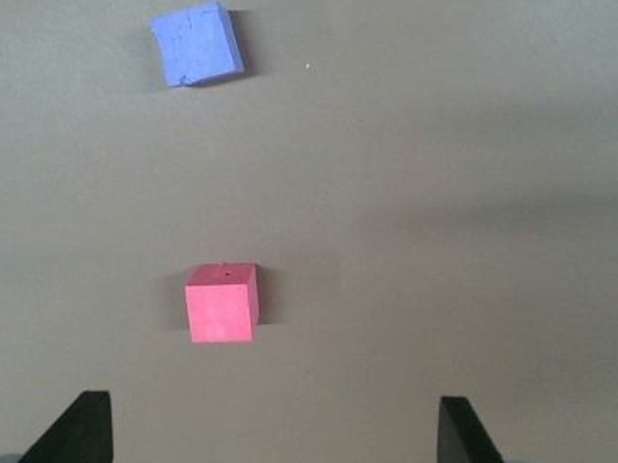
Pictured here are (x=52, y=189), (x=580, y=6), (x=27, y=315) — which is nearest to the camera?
(x=580, y=6)

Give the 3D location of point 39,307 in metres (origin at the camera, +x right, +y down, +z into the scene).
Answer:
(-0.292, 0.083, 0.600)

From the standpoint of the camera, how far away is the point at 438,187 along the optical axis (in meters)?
0.555

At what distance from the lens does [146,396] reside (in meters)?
0.628

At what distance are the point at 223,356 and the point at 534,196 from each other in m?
0.368

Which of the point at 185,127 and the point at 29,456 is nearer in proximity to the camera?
the point at 29,456

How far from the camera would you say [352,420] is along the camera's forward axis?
0.629m

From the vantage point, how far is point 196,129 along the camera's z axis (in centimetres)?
54.5

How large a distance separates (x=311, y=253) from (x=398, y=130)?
0.153 metres

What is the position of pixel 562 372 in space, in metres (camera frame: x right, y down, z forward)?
(0.278, 0.154, 0.606)

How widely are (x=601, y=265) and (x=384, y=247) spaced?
227mm

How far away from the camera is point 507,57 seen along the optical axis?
1.706 feet

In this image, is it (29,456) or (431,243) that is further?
(431,243)

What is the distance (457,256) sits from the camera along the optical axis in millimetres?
574

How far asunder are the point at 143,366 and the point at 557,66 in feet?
1.735

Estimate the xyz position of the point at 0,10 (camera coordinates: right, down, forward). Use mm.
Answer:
(-293, -210, 518)

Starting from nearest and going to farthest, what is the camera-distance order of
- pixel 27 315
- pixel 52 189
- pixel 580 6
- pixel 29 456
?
pixel 29 456, pixel 580 6, pixel 52 189, pixel 27 315

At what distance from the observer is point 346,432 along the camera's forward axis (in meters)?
0.633

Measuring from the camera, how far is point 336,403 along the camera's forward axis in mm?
624

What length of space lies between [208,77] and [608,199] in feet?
1.343

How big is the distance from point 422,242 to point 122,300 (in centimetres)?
32.4

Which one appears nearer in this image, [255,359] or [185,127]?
[185,127]

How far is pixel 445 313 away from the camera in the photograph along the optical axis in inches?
23.26
